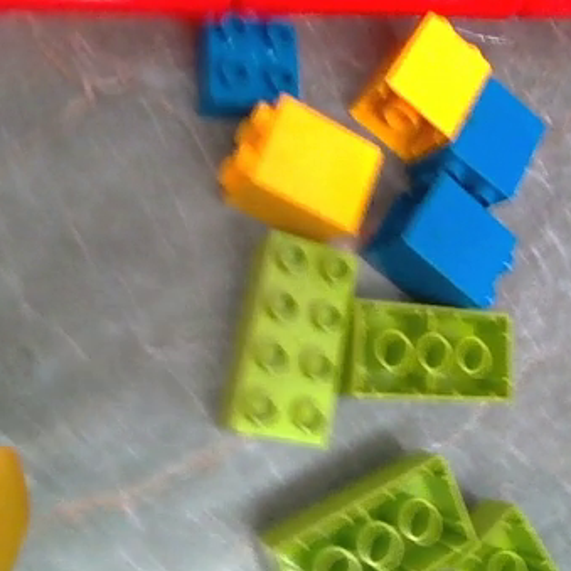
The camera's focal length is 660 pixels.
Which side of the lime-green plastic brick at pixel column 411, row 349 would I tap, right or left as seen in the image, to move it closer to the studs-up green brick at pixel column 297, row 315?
right
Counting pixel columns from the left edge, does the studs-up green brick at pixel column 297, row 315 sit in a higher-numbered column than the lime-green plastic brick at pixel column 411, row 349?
no
